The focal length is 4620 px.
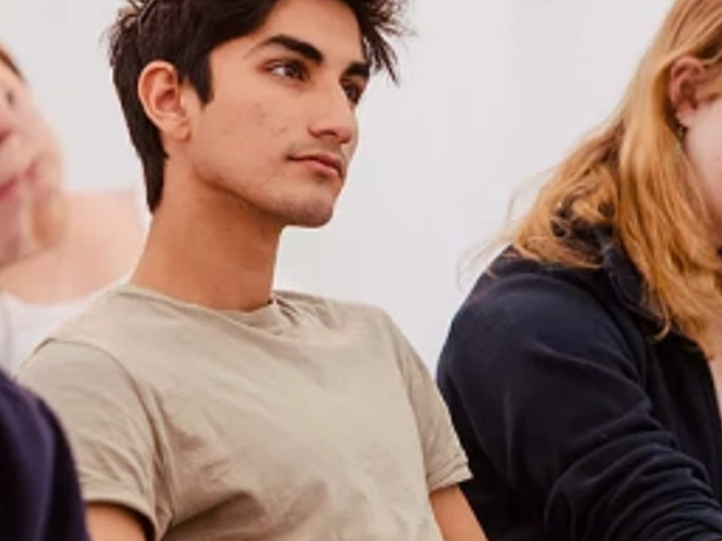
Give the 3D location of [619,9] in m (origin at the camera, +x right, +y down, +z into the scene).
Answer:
(0.45, -0.45, 7.98)

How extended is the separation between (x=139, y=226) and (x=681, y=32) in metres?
2.21

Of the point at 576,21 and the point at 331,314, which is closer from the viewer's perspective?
the point at 331,314

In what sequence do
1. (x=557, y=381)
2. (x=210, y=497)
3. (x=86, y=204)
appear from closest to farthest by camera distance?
(x=210, y=497), (x=557, y=381), (x=86, y=204)

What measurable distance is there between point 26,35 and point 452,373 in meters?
3.15

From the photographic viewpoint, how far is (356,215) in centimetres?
809

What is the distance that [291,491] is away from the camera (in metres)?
3.71

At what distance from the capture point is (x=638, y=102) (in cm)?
525

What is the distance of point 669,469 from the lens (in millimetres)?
4621

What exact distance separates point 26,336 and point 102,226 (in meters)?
0.52

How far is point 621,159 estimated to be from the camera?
16.9 feet

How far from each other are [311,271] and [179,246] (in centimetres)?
420

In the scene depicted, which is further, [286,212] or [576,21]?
[576,21]

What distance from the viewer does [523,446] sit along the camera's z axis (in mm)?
4696

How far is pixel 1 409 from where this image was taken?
280cm

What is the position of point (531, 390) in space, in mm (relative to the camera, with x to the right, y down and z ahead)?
(173, 121, 4673)

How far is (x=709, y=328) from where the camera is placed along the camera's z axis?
509cm

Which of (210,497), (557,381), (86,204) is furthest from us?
(86,204)

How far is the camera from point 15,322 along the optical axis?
6.84 m

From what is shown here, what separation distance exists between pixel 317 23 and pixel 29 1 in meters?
3.98

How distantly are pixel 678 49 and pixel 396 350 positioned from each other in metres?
1.12

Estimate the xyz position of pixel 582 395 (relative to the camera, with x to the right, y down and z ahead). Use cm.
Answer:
(22, 13, 465)

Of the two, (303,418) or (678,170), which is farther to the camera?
(678,170)
